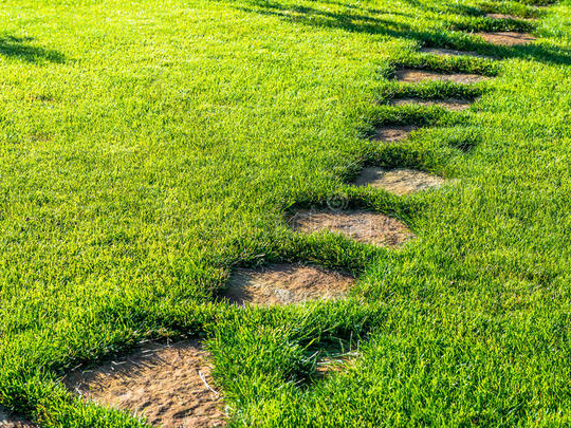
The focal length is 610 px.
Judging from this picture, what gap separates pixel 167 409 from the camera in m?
2.48

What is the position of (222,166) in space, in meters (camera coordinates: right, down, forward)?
(-0.45, -0.34, 4.39)

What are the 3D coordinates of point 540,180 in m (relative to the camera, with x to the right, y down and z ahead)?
(1.79, -0.24, 4.29)

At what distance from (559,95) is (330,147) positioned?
268cm

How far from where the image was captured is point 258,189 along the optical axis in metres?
4.11

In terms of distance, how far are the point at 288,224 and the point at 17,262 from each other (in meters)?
1.55

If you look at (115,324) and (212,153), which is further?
(212,153)

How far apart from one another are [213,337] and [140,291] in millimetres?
483

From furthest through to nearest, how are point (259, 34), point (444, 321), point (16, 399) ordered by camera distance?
point (259, 34) → point (444, 321) → point (16, 399)

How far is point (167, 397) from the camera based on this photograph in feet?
8.31

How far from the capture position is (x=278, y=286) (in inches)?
126

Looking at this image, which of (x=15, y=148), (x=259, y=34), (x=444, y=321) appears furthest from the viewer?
(x=259, y=34)

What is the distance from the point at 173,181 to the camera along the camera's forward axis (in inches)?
164

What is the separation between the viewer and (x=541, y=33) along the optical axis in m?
8.43

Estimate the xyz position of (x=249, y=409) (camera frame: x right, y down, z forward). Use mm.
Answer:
(-143, 767, 2402)

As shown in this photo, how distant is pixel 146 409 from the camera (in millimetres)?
2471

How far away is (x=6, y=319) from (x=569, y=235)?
309 centimetres

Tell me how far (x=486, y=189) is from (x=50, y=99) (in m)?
3.90

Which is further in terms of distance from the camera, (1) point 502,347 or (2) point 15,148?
(2) point 15,148

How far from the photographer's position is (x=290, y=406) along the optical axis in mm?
2414

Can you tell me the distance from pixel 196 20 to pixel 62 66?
2.75m

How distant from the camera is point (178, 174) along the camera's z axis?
425cm

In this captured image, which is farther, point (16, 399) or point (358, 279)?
point (358, 279)
